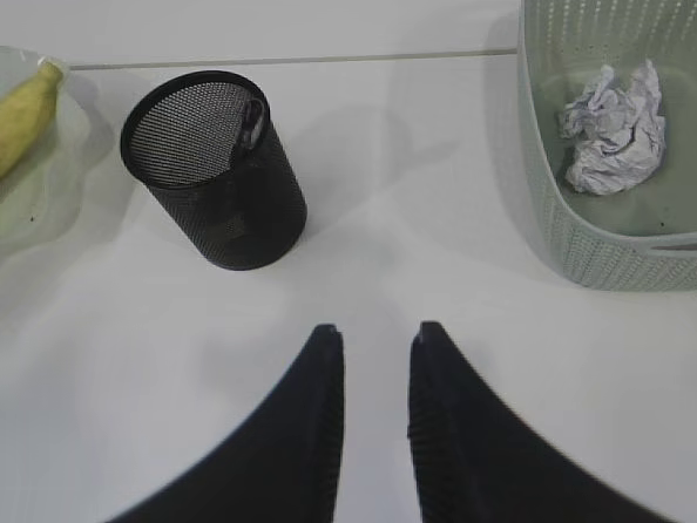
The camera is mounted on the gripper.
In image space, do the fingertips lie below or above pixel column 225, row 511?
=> The fingertips appear above pixel column 225, row 511 in the photo.
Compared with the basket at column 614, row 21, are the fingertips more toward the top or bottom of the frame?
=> The fingertips are closer to the bottom edge than the basket at column 614, row 21.
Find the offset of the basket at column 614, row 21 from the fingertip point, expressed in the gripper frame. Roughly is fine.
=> To get to the basket at column 614, row 21: 17 cm right, 3 cm up and 31 cm forward.
